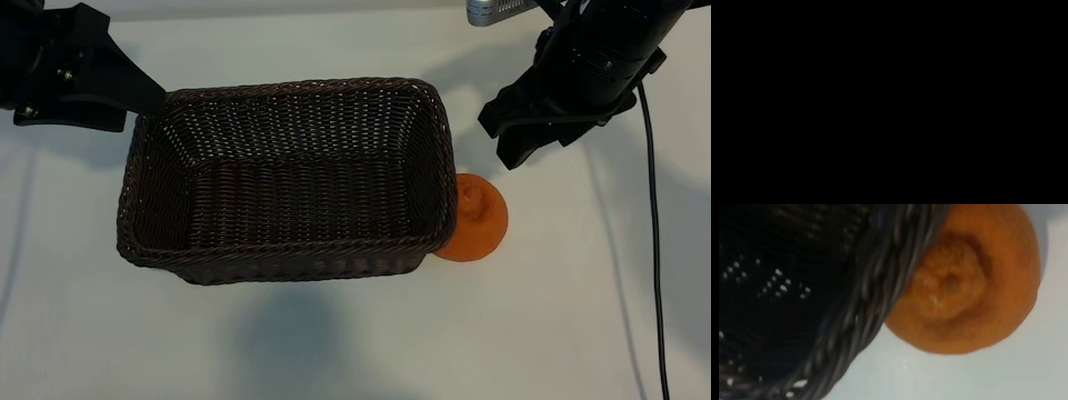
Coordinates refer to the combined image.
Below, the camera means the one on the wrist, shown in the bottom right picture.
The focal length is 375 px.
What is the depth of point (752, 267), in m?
0.24
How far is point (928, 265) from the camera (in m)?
0.18
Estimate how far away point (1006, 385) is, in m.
0.25
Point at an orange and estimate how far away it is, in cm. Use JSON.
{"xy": [969, 271], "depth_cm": 18.5}
